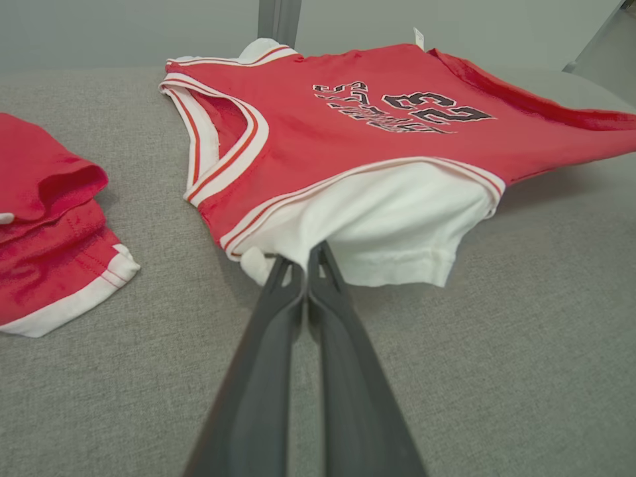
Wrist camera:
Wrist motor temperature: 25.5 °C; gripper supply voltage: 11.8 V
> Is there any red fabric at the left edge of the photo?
Yes, a folded piece of red fabric with a white hem is at the left edge.
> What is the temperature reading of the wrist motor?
25.5 °C
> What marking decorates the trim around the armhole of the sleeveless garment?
The trim is white with red stripes running along it.
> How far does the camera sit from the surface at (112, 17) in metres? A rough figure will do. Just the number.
0.49
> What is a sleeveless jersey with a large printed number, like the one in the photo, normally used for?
It is normally worn as a sports top, typically for playing basketball.
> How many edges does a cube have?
A cube has twelve edges.
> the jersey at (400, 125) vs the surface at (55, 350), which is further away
jersey at (400, 125)
